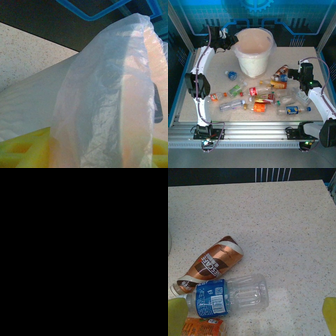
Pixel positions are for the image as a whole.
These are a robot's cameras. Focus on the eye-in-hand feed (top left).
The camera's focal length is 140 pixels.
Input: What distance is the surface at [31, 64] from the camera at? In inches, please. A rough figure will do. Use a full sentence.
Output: The camera is separated from the surface at [31, 64] by 14 in.
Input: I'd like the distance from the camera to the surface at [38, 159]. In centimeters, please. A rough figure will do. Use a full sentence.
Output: The estimated depth of the surface at [38, 159] from the camera is 6 cm.
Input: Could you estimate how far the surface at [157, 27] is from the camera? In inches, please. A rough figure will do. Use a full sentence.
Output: The surface at [157, 27] sits 16 in from the camera.
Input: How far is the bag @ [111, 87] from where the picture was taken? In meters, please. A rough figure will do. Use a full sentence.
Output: The z-distance from the camera to the bag @ [111, 87] is 0.07 m.
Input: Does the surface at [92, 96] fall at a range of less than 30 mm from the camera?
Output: No
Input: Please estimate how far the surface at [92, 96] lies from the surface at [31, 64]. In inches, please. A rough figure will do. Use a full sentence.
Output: The segment joining the surface at [92, 96] and the surface at [31, 64] has a length of 13 in.
